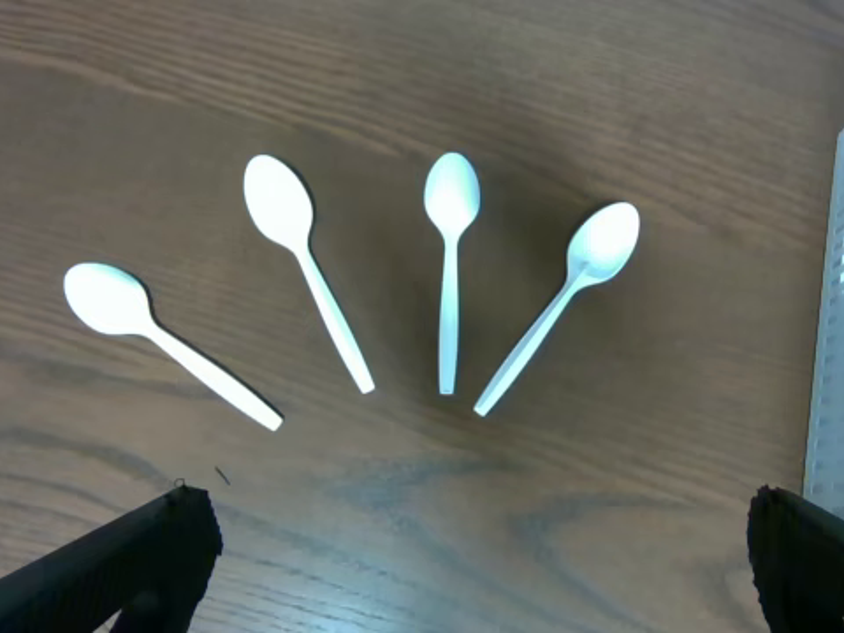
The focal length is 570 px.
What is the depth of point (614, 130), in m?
0.412
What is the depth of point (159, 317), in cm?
35.1
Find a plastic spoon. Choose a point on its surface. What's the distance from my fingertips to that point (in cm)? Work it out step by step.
Where the fingertips would meet: pixel (470, 519), depth ≈ 9.5 cm
Plastic spoon: pixel (278, 199), depth ≈ 36.4 cm
Ahead = object depth − fingertip depth = 36.4 − 9.5 = 26.9 cm
Right of the fingertips ≈ -12.5 cm
Down from the fingertips ≈ -10.9 cm
Straight-line distance = √(ahead² + right² + down²) = √(26.9² + (-12.5)² + (-10.9)²) = 31.6 cm
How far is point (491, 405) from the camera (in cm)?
34.9
